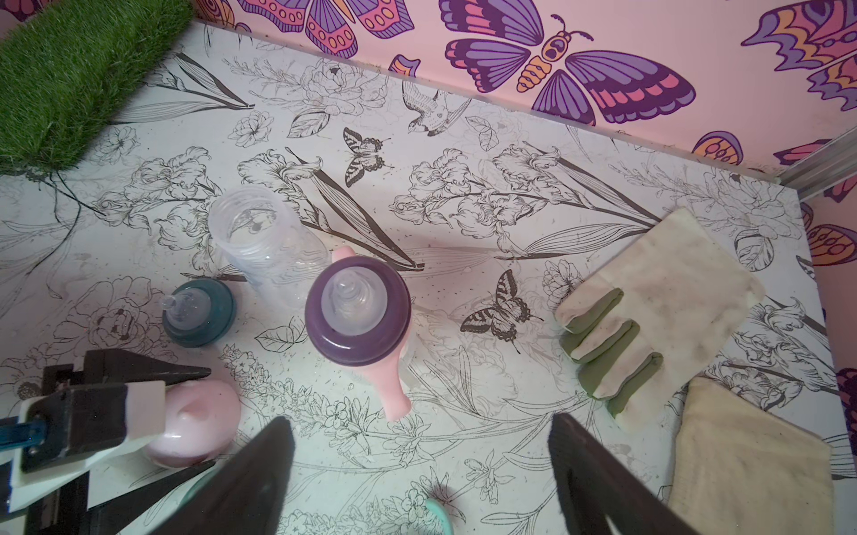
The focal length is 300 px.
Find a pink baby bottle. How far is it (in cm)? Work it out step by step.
Position in the image: (358, 302)
Edge pixels: (307, 333), (409, 333)
Span in pixels = 409 - 307 = 102 px
Actual span ≈ 6.2 cm
Depth = focal length × actual span / span in pixels = 300 × 6.2 / 102 = 18.2 cm
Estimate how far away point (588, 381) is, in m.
0.305
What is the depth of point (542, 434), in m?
0.293
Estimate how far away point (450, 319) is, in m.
0.333
